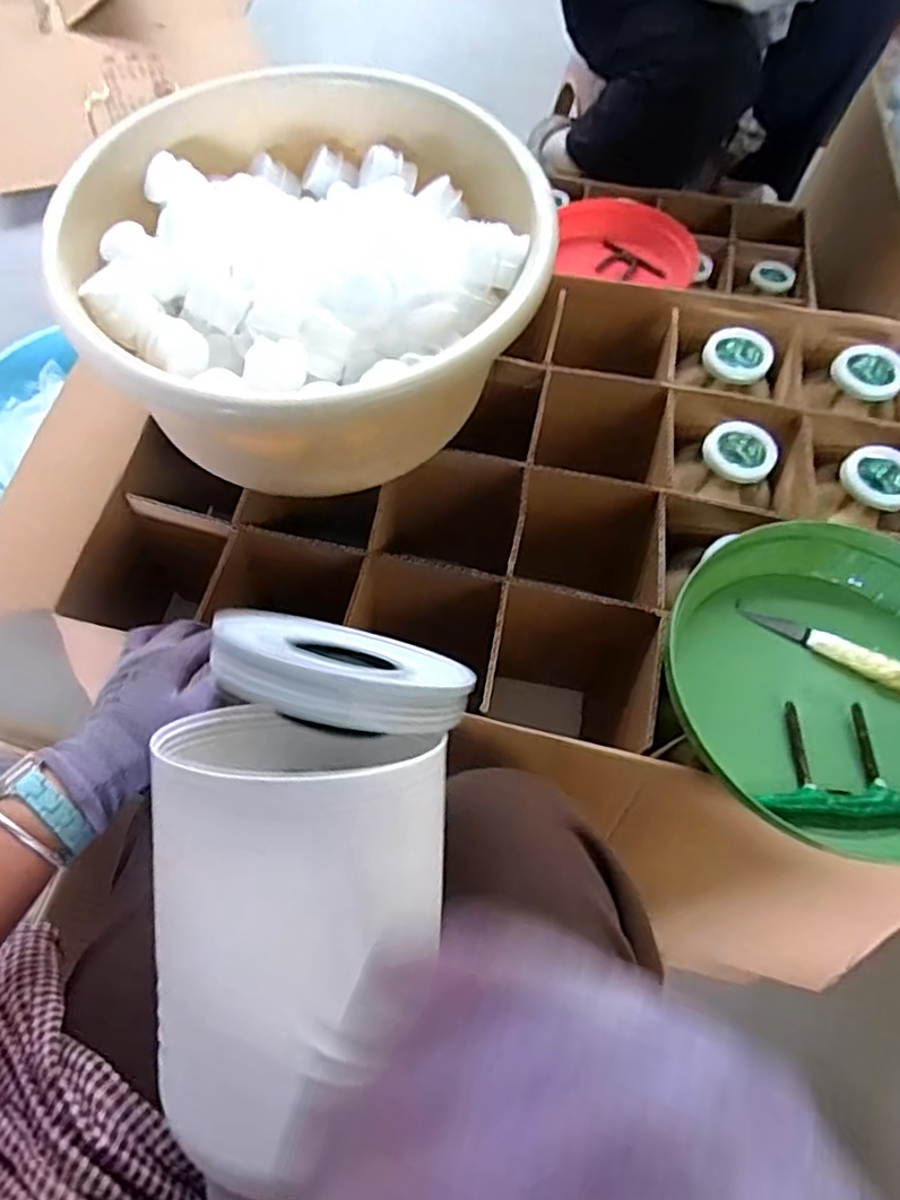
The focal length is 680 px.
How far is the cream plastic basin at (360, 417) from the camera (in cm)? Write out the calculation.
Opposite edges: (41, 273), (552, 273)
True size ≈ 40.9 cm
Size in pixels = 552 − 41 = 511 px
Distance from the camera = focal length × true size ÷ size in pixels = 680 × 40.9 ÷ 511 = 54.4 cm
